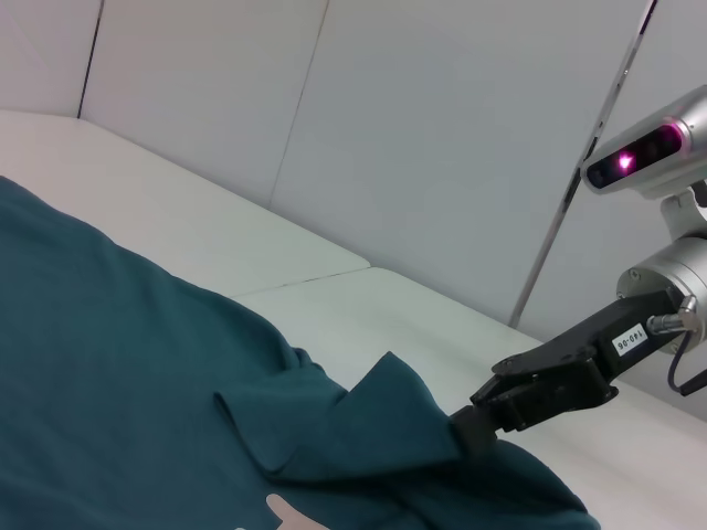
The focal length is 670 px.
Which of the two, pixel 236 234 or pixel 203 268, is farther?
pixel 236 234

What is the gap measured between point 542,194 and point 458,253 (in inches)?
4.88

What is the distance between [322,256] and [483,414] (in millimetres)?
465

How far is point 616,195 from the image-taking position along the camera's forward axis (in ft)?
2.454

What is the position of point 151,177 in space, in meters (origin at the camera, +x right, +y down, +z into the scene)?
(-0.265, -0.126, 0.921)

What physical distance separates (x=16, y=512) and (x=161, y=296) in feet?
0.875

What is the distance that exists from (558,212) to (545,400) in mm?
434

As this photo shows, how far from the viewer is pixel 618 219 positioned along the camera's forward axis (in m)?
0.752

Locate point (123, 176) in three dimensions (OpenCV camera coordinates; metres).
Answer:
(-0.289, -0.122, 0.878)

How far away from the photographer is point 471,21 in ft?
2.606

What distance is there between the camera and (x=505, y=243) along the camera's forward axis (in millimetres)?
814

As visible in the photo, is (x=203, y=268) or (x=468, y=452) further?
(x=203, y=268)

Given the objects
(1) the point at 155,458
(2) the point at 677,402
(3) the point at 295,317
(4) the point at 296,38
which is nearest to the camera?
(1) the point at 155,458

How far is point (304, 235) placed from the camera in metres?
0.899

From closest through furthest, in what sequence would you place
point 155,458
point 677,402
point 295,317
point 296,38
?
point 155,458 → point 295,317 → point 677,402 → point 296,38

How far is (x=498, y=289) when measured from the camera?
82.5 cm

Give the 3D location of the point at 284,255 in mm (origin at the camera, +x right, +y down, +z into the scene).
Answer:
(-73, -17, 790)

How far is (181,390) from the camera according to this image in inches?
17.06

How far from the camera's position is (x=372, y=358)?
58.9 centimetres

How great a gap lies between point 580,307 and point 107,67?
0.796m

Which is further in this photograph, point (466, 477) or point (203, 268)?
point (203, 268)

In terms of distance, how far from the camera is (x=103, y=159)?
922 mm

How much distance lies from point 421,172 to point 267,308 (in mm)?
328
